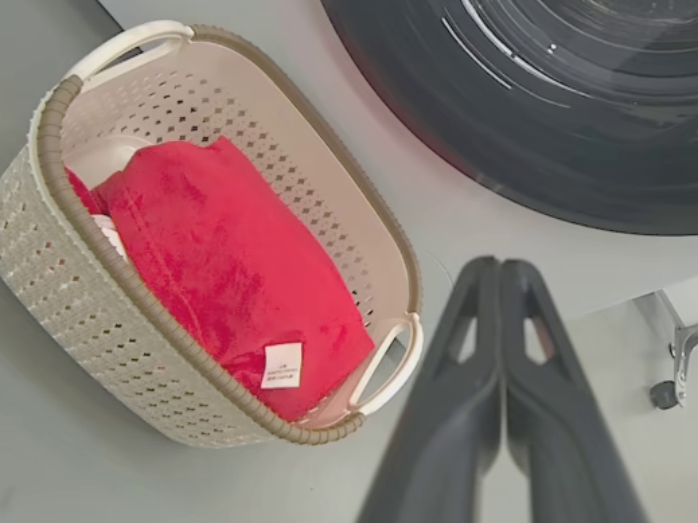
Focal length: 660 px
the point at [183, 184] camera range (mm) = 440
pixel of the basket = [70, 281]
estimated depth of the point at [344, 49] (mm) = 495
